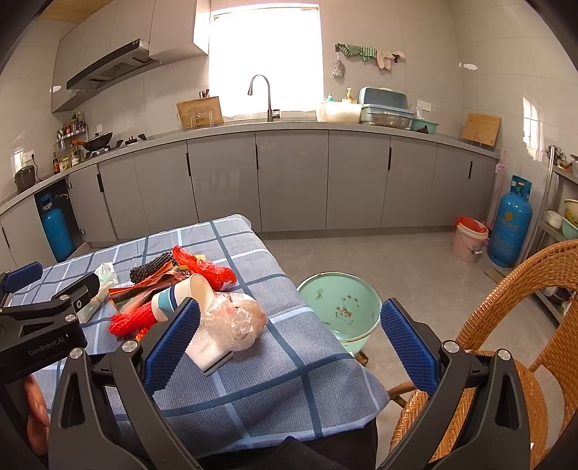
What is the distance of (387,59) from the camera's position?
4.245 ft

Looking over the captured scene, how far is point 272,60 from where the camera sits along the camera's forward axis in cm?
136.2

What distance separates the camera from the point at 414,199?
1.39 m

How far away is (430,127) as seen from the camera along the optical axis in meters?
1.30

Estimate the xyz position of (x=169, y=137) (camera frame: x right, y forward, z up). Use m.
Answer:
(-0.732, 1.117, 0.605)

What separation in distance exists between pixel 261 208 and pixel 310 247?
1.317 feet

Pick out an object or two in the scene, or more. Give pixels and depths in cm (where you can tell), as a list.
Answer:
- wicker chair [503,296]
- crumpled clear bag [235,319]
- green basin [339,307]: 63.1 cm
- pink bucket [467,238]: 110.0 cm
- blue gas cylinder [509,224]

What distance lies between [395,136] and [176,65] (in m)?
1.83

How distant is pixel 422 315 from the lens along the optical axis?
34.61 inches

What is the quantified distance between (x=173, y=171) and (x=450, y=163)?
1.91m

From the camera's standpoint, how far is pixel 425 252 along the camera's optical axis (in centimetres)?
132.4

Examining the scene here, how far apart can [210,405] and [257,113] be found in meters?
1.83

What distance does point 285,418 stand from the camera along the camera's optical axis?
21.1 cm

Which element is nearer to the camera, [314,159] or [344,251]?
[314,159]

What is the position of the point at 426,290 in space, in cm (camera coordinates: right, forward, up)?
(73.8, 102.1, -28.4)

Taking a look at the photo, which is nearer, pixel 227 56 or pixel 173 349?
pixel 173 349

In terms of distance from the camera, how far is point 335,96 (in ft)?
4.99

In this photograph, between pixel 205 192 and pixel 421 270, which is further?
pixel 205 192
